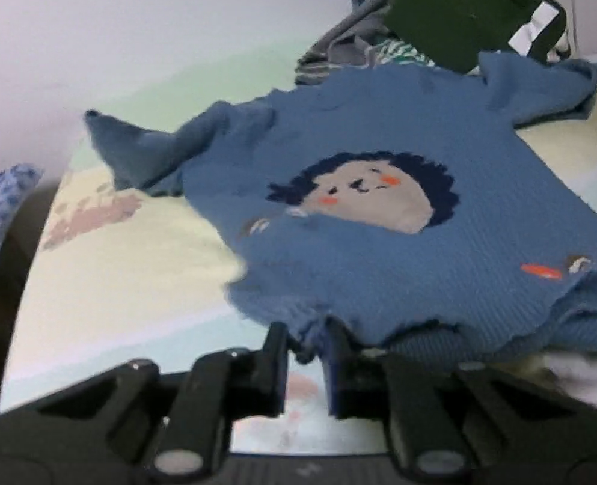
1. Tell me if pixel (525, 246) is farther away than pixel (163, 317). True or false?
false
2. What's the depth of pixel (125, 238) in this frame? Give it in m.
0.445
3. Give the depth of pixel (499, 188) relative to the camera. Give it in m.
0.367
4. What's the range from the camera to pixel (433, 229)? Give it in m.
0.331
